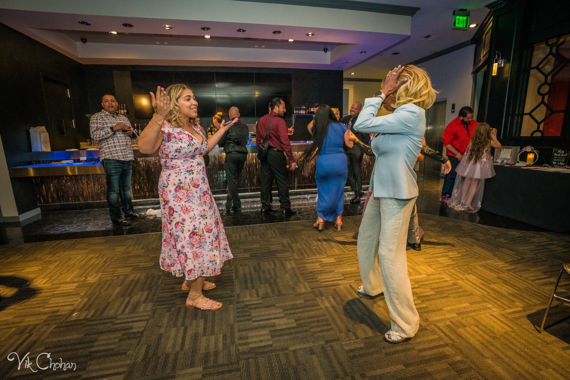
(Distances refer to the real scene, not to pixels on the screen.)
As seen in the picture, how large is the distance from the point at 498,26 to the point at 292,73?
477 cm

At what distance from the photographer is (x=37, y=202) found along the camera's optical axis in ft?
15.5

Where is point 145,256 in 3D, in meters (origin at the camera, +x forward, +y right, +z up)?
(2.94, -1.49, -0.72)

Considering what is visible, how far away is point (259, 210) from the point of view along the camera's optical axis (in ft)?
15.4

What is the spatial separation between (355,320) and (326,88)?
7.53 metres

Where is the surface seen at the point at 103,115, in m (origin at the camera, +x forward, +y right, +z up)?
(3.66, -2.43, 1.00)

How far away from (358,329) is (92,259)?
2765mm

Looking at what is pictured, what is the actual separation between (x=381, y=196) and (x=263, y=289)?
128 centimetres

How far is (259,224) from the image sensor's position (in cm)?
395

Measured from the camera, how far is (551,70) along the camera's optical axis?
411 cm

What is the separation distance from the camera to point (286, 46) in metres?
7.25

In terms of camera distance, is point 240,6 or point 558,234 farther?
point 240,6

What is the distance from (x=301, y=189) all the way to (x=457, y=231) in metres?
2.81

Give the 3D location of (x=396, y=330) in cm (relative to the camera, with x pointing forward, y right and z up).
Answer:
(171, 70, -88)

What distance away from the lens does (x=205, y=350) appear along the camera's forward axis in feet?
5.47

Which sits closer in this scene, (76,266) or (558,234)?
(76,266)

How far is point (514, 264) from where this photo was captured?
8.68 feet

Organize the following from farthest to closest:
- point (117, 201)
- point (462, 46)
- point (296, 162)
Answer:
point (462, 46) > point (296, 162) > point (117, 201)

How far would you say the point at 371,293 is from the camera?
2.12 metres

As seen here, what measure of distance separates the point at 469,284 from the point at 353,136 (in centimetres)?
185

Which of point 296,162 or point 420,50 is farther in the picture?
point 420,50

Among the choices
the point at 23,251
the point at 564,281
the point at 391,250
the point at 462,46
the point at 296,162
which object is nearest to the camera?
the point at 391,250

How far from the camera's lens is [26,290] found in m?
2.36
